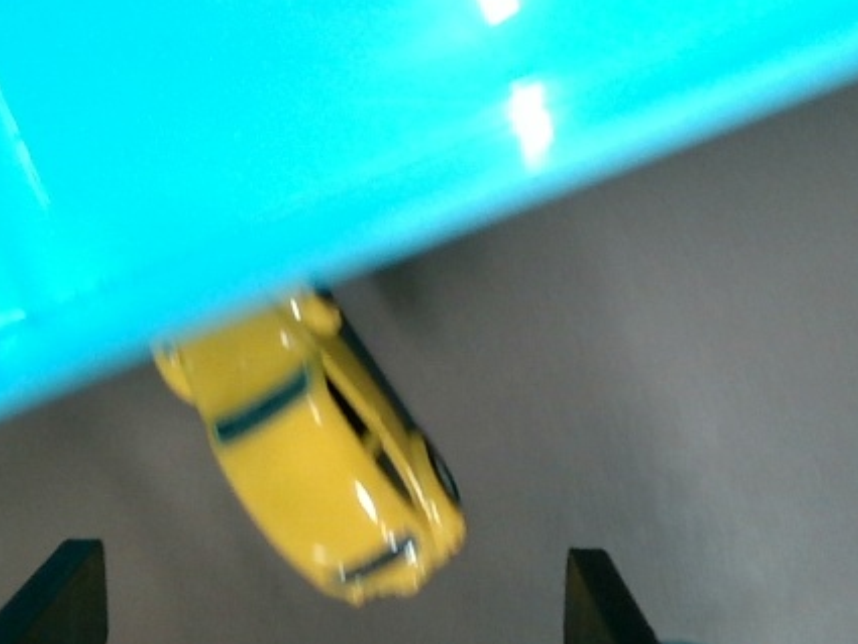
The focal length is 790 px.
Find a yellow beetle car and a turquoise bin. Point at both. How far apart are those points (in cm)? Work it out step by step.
Yellow beetle car: pixel (319, 447), depth ≈ 19.4 cm
Turquoise bin: pixel (93, 75), depth ≈ 21.2 cm
Gap across the image ≈ 11.6 cm
Depth gap = 21.2 − 19.4 = 1.8 cm
Straight-line distance = √(gap across the image² + depth gap²) = √(11.6² + 1.8²) = 11.7 cm
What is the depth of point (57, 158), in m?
0.217
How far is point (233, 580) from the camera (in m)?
0.241
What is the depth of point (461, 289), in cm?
21.7
